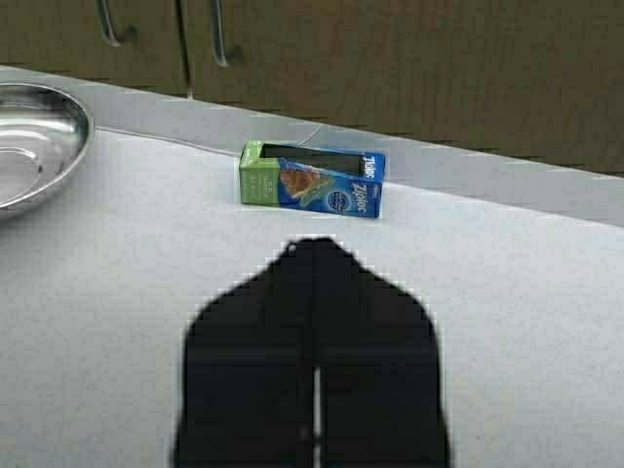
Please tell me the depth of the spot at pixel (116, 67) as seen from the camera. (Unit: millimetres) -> 407 millimetres.
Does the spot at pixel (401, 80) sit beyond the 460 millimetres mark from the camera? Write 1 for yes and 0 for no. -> 0
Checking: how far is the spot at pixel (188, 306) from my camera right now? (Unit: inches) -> 26.1 inches.
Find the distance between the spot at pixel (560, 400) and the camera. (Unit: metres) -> 0.605 metres.
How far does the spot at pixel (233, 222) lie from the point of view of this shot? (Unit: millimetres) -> 753 millimetres.
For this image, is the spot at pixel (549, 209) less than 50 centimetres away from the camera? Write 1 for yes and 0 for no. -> 0
